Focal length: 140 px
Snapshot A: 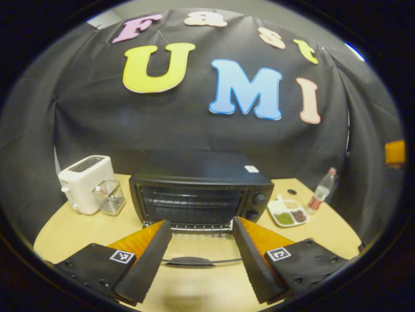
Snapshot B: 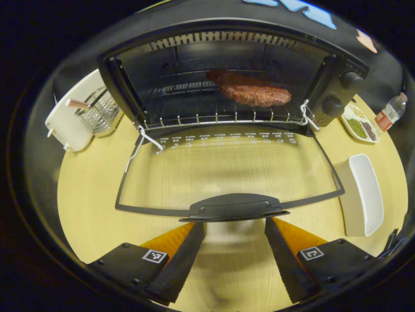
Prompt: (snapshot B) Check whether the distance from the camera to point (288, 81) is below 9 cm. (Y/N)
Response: N

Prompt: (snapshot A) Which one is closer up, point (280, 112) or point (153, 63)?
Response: Point (153, 63) is nearer.

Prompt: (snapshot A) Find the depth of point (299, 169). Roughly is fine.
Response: It's roughly 72 cm from the lens.

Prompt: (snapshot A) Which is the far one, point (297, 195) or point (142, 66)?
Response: Point (297, 195), it's more distant.

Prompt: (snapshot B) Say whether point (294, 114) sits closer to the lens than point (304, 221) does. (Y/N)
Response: N

